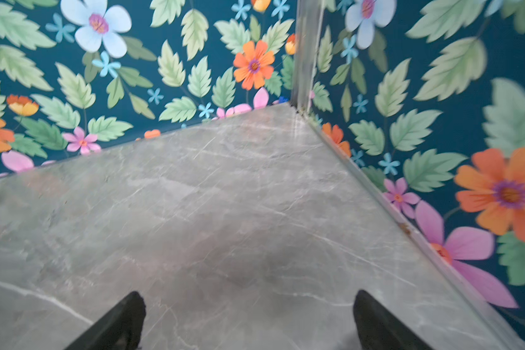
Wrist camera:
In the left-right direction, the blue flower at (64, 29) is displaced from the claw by 26.0 centimeters to the left.
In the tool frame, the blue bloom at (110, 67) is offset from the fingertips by 22.2 centimeters to the left, 9.1 centimeters up and 32.7 centimeters forward.
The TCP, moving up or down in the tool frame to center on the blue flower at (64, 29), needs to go 13.6 centimeters up.
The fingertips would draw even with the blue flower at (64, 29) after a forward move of 29.8 centimeters.
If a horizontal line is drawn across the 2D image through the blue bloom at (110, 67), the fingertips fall below it.
